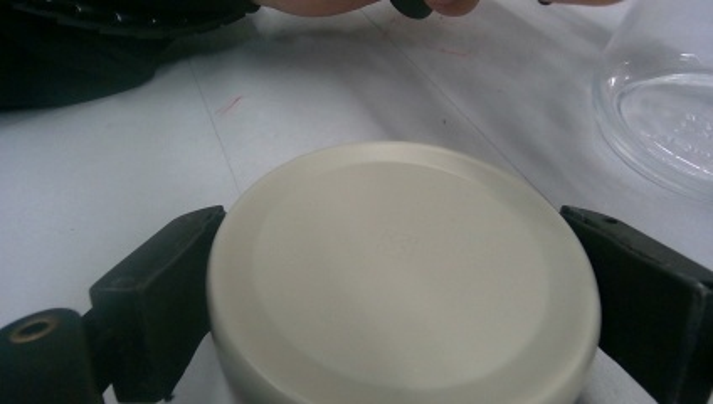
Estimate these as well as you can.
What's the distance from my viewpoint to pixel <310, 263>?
69 mm
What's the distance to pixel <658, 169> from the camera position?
126 mm
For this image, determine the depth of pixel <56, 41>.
146 mm
